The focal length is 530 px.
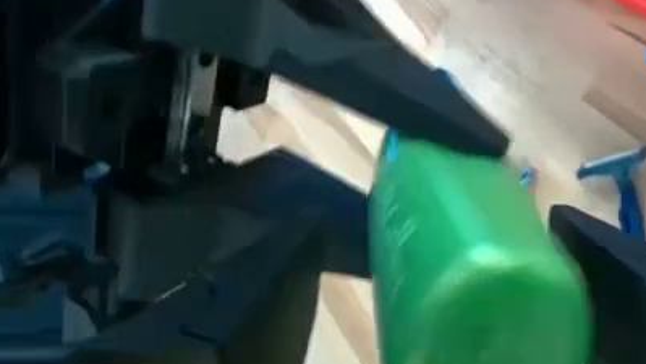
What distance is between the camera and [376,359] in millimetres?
394

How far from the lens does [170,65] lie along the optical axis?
0.470 ft

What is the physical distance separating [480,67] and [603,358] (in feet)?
0.976

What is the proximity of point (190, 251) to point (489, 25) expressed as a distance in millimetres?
280

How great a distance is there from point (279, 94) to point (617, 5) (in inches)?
13.58

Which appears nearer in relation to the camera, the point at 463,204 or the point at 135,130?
the point at 463,204

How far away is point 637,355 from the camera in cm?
7.1

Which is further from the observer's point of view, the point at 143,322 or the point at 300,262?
the point at 300,262

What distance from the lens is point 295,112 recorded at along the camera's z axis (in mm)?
521

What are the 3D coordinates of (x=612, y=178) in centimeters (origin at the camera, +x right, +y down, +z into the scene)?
(15.9, -0.1, 27.0)

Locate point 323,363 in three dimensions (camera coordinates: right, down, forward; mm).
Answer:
(2, 146, 440)

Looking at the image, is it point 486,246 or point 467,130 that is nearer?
point 486,246

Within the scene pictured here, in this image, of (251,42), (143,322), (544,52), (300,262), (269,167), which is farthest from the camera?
(544,52)

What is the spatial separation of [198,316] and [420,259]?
0.101ft

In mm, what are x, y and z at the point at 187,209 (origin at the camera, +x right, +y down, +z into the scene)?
(-33, 7, 138)

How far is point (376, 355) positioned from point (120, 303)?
0.892ft

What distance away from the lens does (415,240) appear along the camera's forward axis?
8.1 centimetres

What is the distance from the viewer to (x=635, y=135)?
26.2 centimetres

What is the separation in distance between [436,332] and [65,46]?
11.2 cm

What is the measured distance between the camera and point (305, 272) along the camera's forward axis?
9.2cm

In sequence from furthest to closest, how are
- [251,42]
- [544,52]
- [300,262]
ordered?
[544,52]
[251,42]
[300,262]

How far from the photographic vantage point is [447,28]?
376 millimetres

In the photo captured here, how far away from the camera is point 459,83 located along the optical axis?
0.363 m
